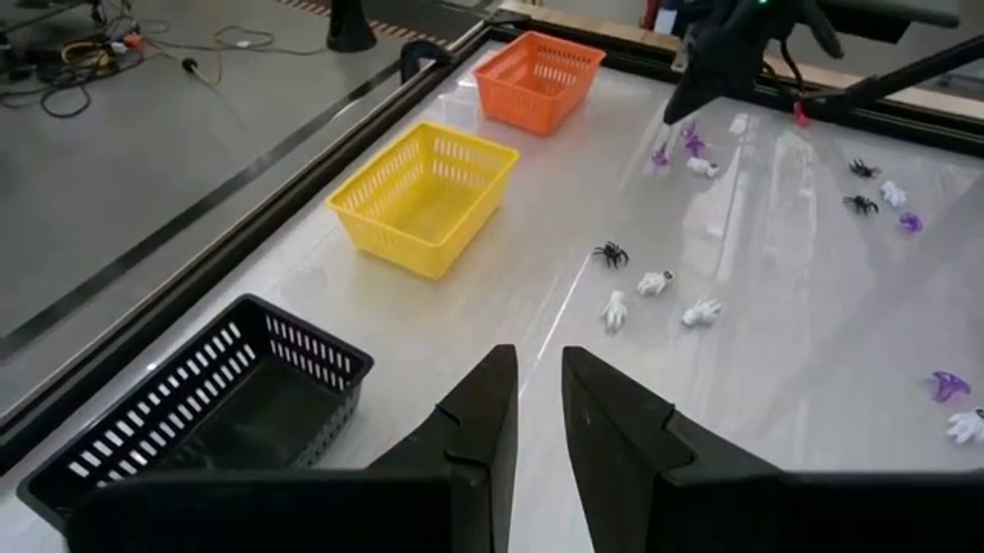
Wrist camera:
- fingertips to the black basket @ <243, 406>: 30.5 cm
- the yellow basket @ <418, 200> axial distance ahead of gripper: 40.1 cm
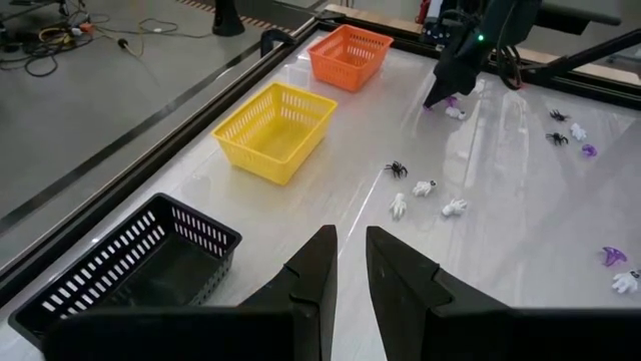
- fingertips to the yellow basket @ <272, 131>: 41.6 cm
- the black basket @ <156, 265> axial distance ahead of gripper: 19.6 cm
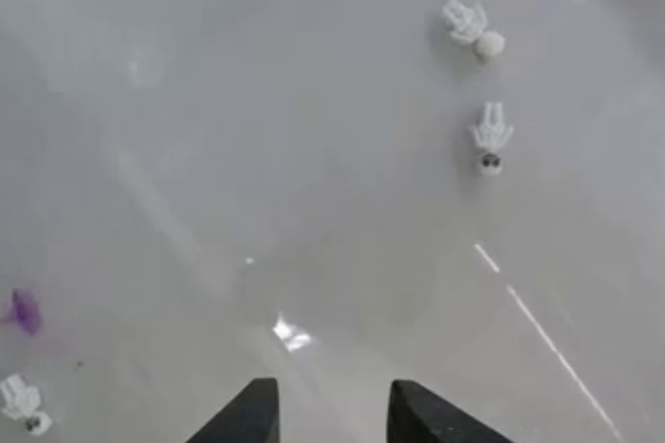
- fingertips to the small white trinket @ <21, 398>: 26.2 cm
